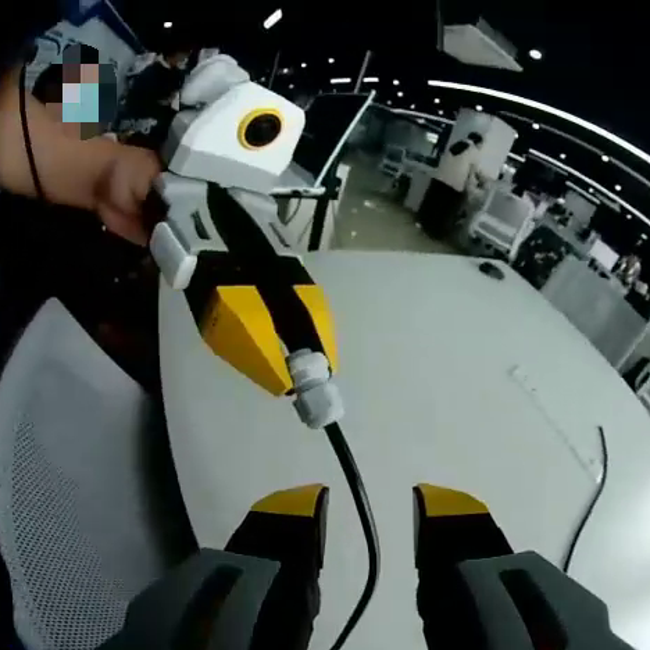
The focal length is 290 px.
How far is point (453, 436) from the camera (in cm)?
37.9
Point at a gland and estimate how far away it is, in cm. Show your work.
Pixel: (314, 388)
Opposite edges: (300, 350), (325, 427)
Size in pixels = √((325 - 300)² + (427 - 350)²) = 81 px
Physical size ≈ 3.4 cm
Depth = focal length · physical size / size in pixels = 290 · 3.4 / 81 = 12.2 cm
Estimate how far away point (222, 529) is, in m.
0.215
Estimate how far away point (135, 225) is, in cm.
13.5
